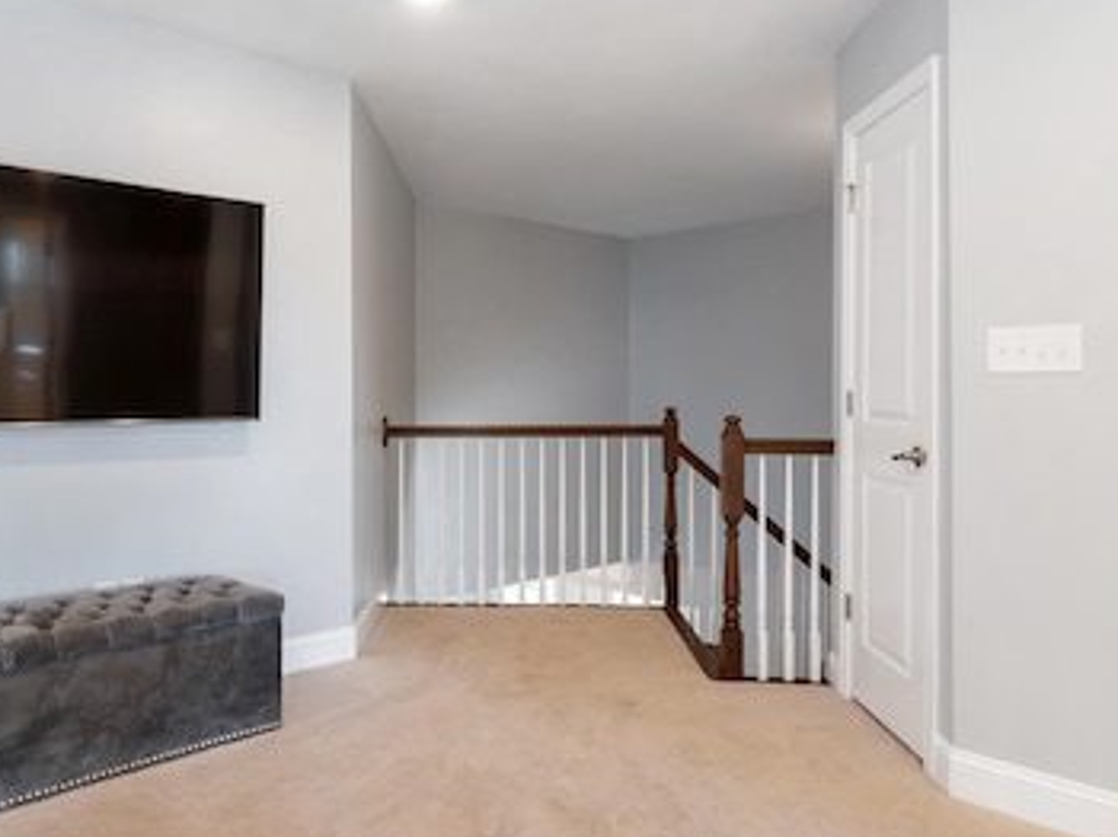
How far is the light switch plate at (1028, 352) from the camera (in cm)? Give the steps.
Opposite edges: (985, 350), (1083, 348)
True span ≈ 25.4 cm
Span in pixels = √((1083 - 985)² + (350 - 348)²) = 98 px
Focal length ≈ 880 px
Depth = focal length × true span / span in pixels = 880 × 25.4 / 98 = 228.1 cm
